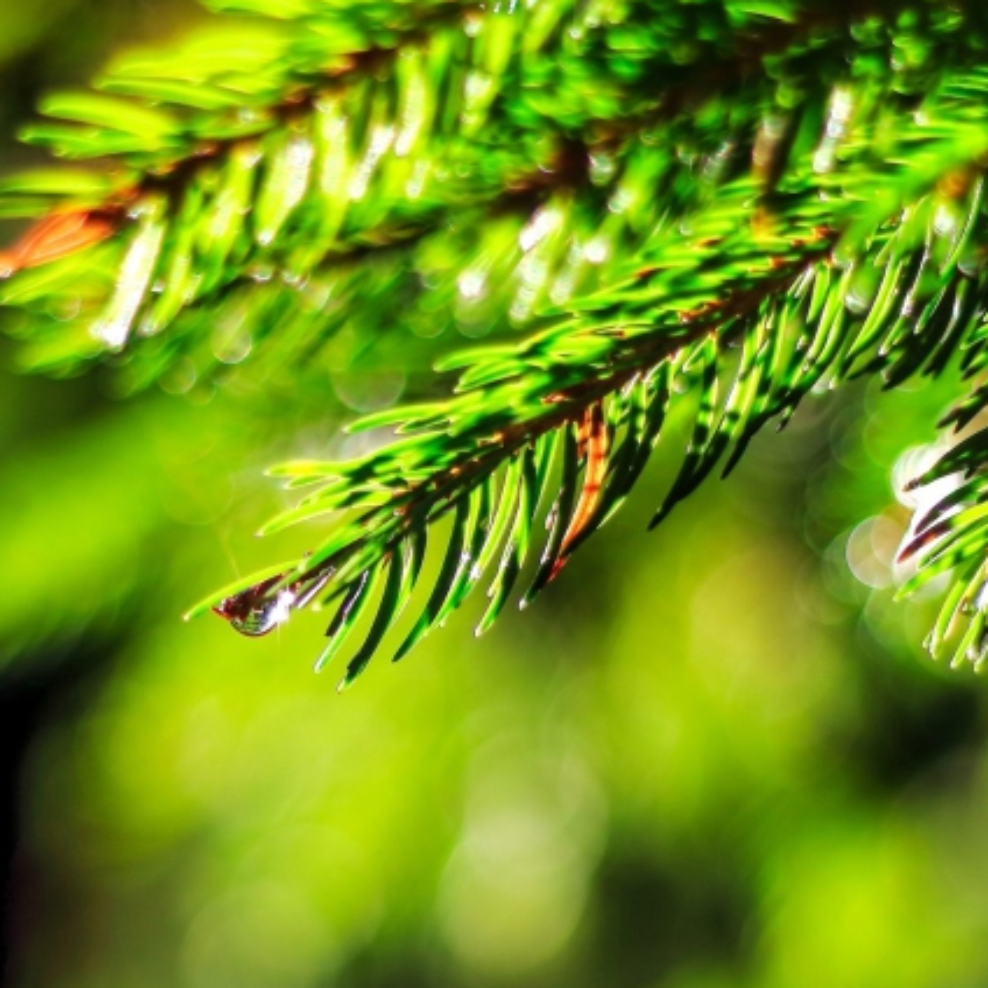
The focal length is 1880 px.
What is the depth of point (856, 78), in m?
0.19
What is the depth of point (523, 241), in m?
0.21
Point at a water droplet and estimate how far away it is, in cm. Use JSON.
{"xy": [269, 602], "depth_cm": 17.2}
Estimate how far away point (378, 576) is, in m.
0.17
